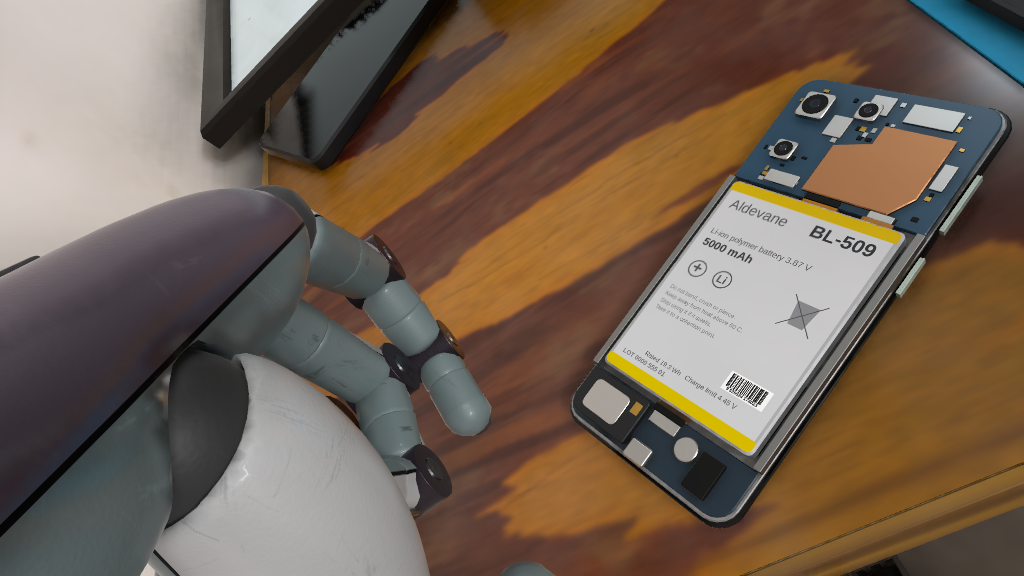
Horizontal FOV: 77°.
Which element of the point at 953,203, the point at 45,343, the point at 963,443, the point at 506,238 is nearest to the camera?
the point at 45,343

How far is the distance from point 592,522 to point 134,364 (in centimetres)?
17.6

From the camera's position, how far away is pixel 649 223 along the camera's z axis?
265 millimetres

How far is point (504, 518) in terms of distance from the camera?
23.5 cm

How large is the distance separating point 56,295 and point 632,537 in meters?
0.181

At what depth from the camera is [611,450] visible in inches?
8.88

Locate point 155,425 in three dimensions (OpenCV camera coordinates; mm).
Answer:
(-39, 15, 70)

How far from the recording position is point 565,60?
34.9 cm

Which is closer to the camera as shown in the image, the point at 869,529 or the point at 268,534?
the point at 268,534

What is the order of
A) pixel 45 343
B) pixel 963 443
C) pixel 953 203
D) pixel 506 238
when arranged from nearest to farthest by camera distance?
pixel 45 343 < pixel 963 443 < pixel 953 203 < pixel 506 238

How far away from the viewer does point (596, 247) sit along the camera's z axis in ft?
0.898

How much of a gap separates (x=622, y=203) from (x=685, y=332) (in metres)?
0.076

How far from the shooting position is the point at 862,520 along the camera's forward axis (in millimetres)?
176

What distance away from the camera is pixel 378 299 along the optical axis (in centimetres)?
18.1

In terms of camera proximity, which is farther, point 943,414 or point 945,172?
point 945,172

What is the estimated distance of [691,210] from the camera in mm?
257

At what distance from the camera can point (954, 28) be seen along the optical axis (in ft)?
0.758

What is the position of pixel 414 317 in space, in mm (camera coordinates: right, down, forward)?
(-28, 8, 184)

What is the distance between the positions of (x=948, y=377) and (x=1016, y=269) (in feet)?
0.124

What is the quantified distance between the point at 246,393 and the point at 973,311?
0.646 feet

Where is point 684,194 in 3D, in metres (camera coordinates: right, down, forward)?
(0.070, -0.038, 0.262)

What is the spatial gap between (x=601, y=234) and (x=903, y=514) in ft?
0.487

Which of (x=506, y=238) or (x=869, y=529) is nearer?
(x=869, y=529)
